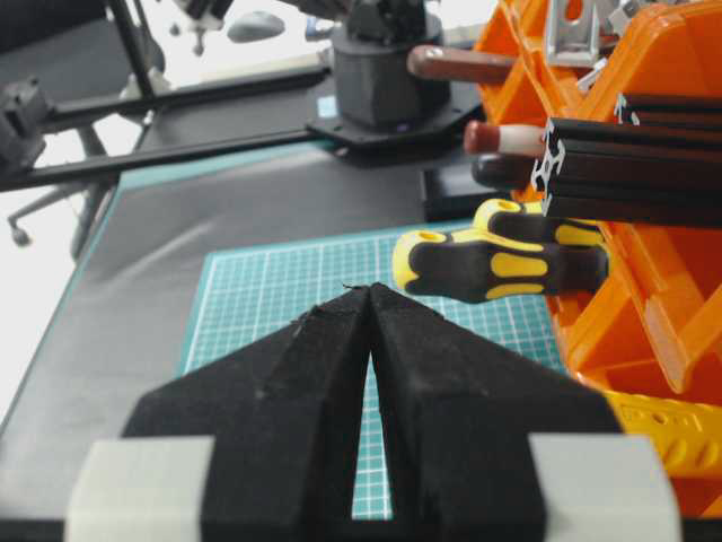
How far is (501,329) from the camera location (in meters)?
0.491

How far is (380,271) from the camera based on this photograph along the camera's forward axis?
55.3 cm

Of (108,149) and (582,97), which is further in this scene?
(108,149)

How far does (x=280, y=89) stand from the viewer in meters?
0.838

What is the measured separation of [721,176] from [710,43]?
5.1 cm

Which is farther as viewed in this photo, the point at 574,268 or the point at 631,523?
the point at 574,268

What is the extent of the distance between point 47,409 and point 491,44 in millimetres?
386

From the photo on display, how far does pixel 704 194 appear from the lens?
0.573 ft

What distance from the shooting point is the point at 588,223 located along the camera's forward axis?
31.1cm

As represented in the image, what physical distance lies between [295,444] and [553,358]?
1.376ft

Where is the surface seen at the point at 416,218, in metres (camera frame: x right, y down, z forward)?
(0.049, -0.052, 0.599)

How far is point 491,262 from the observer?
0.288m

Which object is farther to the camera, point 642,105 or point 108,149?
point 108,149

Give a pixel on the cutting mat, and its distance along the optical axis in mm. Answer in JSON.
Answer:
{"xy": [283, 296], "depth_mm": 548}

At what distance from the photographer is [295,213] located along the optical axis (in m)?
0.629

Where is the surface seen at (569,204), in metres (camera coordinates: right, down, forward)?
(0.052, -0.019, 0.178)

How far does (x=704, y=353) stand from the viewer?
147 millimetres

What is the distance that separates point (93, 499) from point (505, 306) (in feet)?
1.512
